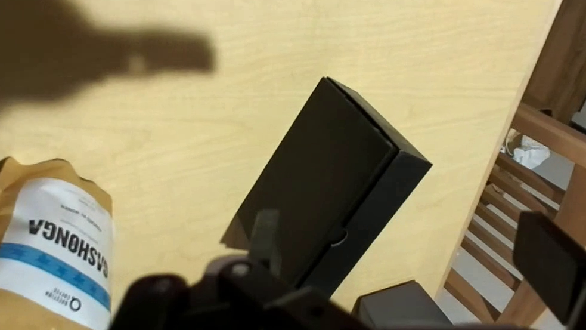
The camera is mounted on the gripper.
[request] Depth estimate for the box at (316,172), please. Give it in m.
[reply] The depth is 0.423 metres.
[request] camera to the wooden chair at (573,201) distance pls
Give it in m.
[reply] Maybe 0.686 metres.
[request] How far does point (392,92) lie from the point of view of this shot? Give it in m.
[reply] That's 0.504 metres.
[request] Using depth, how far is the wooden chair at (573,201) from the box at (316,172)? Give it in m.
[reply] Roughly 0.507 metres.
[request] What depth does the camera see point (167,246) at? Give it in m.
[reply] About 0.514 metres from the camera.
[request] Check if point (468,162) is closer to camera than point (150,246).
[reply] No.
